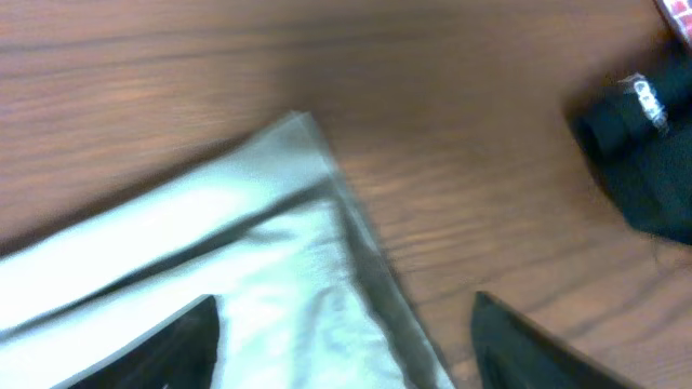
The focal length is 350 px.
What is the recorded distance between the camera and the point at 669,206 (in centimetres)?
16.2

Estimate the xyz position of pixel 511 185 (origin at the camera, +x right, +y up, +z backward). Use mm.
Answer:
(91, 4, -187)

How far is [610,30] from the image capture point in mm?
187

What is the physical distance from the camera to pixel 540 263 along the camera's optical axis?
0.191m

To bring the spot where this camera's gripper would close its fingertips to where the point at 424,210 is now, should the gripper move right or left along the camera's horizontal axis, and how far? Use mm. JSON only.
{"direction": "right", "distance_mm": 43}

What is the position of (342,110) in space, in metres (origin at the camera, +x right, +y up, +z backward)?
(0.000, 0.042, -0.178)

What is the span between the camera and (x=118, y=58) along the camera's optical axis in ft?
0.548

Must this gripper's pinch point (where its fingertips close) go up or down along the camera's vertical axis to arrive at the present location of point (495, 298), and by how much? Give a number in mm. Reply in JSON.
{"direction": "down", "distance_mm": 23}

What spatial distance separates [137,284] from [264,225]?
6.9 centimetres

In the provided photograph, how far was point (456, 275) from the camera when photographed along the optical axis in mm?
188

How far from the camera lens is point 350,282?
18.3cm

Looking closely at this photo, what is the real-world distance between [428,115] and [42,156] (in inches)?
7.50

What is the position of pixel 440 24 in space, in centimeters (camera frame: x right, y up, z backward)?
(5.0, 8.7, -17.9)

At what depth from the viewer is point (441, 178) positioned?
0.603 ft

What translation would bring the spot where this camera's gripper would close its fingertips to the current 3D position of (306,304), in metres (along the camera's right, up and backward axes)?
(-0.019, -0.023, -0.087)

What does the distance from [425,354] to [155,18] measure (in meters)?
0.219

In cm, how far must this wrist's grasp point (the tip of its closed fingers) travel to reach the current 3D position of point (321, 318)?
9.4

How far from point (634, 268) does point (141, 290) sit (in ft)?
0.874

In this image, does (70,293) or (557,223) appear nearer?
(70,293)

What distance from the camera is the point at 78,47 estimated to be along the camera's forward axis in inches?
6.50

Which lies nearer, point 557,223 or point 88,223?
point 88,223

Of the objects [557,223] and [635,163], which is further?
[557,223]

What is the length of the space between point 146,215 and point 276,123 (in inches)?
3.09

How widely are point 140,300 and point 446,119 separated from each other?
181 millimetres

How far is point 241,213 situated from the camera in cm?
17.6
